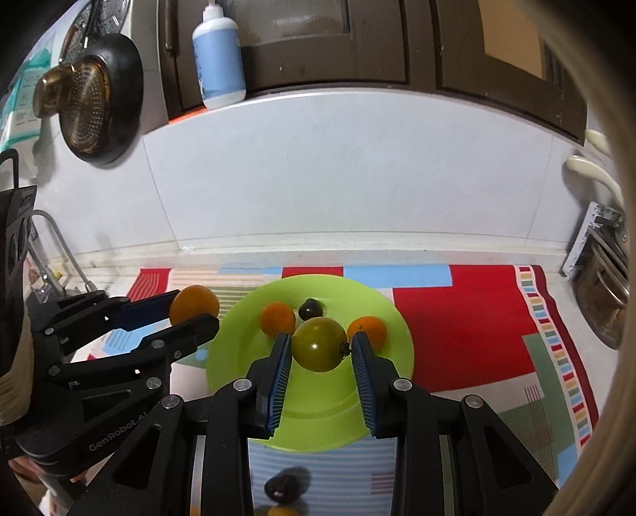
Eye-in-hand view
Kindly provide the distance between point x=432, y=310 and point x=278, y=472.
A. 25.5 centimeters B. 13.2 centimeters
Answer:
A
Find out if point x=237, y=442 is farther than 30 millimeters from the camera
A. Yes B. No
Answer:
A
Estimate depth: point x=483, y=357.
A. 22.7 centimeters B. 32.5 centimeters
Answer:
A
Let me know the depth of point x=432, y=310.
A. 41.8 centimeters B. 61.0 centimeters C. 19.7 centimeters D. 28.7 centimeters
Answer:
D
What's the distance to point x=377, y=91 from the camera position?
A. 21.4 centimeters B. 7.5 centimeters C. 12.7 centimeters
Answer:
A
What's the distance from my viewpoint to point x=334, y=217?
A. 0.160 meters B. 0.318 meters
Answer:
B
